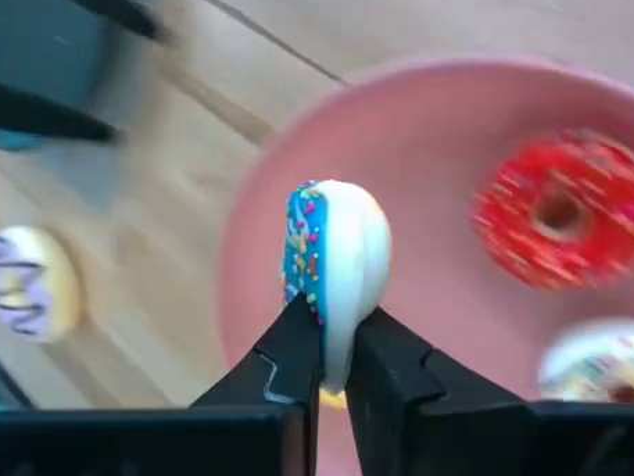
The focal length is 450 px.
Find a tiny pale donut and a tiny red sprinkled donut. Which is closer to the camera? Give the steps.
Tiny pale donut: at (33, 283), depth: about 29.3 cm
Tiny red sprinkled donut: at (569, 213), depth: about 14.0 cm
Depths: 14.0 < 29.3
Closer to the camera: tiny red sprinkled donut
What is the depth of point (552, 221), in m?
0.143
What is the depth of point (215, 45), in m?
0.213
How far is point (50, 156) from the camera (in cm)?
29.8
